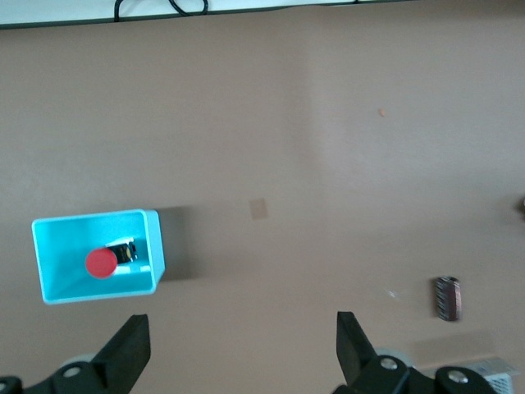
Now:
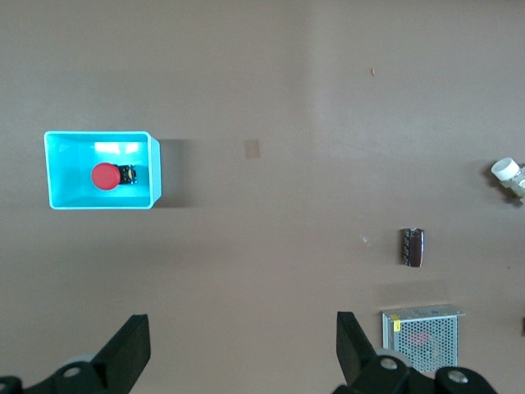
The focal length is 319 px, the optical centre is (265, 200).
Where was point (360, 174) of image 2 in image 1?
[380, 223]
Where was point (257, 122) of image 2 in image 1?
[262, 180]
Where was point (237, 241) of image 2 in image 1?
[252, 310]
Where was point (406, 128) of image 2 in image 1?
[425, 168]
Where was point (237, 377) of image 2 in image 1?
out of view
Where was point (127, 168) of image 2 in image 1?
[125, 247]
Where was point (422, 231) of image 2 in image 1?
[455, 278]
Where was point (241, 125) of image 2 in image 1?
[244, 184]
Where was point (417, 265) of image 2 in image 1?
[455, 317]
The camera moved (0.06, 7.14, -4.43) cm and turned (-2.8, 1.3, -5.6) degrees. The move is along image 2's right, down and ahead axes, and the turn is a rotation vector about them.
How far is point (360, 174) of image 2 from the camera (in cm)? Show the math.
Match in image 1: (380, 223)
Lens distortion: small
Corrected for the turn = (380, 223) rotated by (2.8, -1.3, 5.6) degrees = (370, 218)
Parallax in y = 218 - 174 = 44 px
Pixels from centre = 218 - 200 = 18 px
Depth = (focal length * move down - pixels from centre * move ahead) / parallax = (319 * 7.14 - 18 * (-4.43)) / 44 = (2277.66 - (-79.74)) / 44 = 2357.4 / 44 = 53.6 cm
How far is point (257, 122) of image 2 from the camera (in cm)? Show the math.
Match in image 1: (262, 180)
Lens distortion: small
Corrected for the turn = (262, 180) rotated by (2.8, -1.3, 5.6) degrees = (257, 164)
Parallax in y = 164 - 122 = 42 px
Pixels from centre = 164 - 200 = -36 px
Depth = (focal length * move down - pixels from centre * move ahead) / parallax = (319 * 7.14 - (-36) * (-4.43)) / 42 = (2277.66 - 159.48) / 42 = 2118.18 / 42 = 50.4 cm
